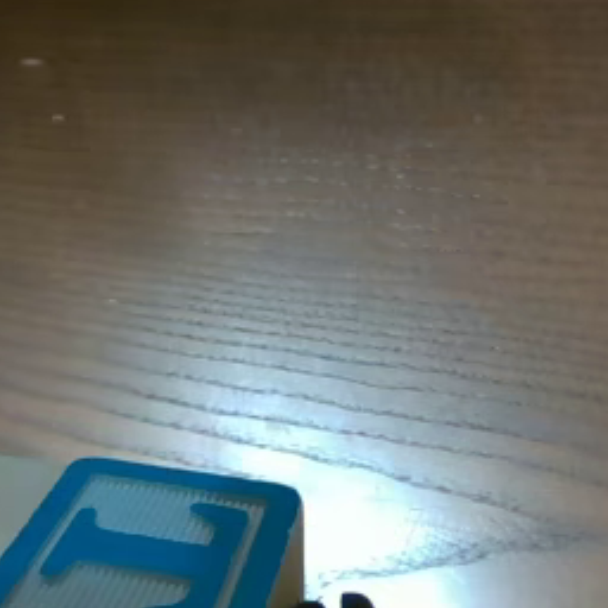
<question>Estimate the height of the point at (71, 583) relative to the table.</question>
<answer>Measured up from the table, the point at (71, 583) is at 156 mm.</answer>
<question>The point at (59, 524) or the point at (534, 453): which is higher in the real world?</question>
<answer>Of the point at (59, 524) and the point at (534, 453), the point at (59, 524) is higher.</answer>
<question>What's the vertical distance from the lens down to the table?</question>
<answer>The lens's height over the table is 229 mm.</answer>
